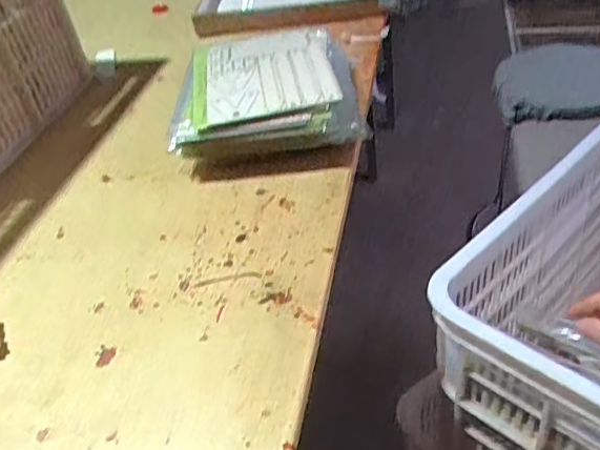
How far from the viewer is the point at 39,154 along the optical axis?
69.9 cm

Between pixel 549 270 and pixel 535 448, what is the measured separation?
0.311 m

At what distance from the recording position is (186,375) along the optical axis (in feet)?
1.366

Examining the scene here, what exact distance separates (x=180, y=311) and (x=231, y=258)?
66 mm

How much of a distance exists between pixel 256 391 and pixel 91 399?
0.112 m

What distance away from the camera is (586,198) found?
830 mm

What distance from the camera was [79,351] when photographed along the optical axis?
1.481 ft

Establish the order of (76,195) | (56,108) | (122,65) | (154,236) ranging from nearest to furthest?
(154,236)
(76,195)
(56,108)
(122,65)

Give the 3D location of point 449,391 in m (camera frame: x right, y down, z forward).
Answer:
(0.155, 0.174, 0.627)

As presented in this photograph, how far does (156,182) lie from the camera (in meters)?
0.615

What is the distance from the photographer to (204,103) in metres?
0.606

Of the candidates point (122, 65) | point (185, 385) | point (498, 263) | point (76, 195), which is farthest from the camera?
point (122, 65)

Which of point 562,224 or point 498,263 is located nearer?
point 498,263

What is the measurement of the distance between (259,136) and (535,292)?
1.504ft

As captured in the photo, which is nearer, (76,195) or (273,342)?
(273,342)

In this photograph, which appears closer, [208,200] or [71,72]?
[208,200]

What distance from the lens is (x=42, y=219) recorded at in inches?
23.07

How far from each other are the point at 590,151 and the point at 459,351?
0.358 metres

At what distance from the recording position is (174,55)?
85.3 cm

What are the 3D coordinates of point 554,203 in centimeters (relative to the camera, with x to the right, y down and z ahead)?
(31.4, -2.7, 73.7)

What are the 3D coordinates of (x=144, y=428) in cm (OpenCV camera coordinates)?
(-9.8, 12.8, 38.9)

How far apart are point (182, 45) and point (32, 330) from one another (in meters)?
0.522

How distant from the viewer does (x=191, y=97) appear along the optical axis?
630 millimetres
